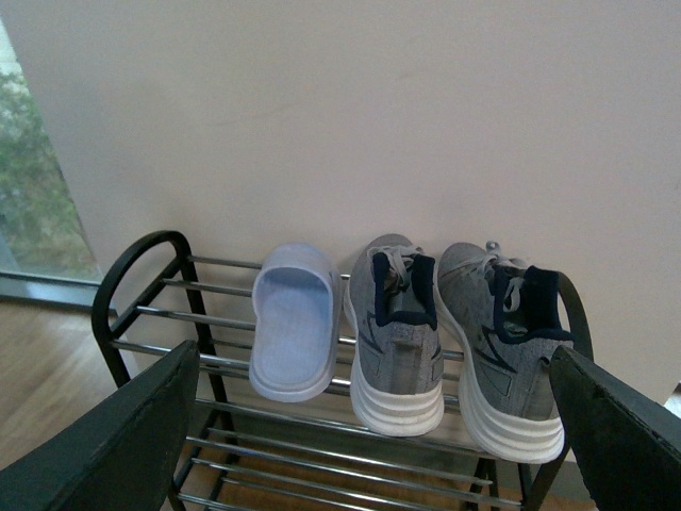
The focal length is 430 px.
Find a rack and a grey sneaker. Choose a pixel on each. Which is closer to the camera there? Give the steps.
Rack: pixel (342, 483), depth ≈ 74.0 cm
Grey sneaker: pixel (391, 319), depth ≈ 34.0 cm
Compare the depths: 34.0 < 74.0
Closer: grey sneaker
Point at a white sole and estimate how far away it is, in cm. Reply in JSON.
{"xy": [388, 414], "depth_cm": 33.7}
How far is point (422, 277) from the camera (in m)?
0.373
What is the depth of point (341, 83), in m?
0.447
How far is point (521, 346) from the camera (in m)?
0.302
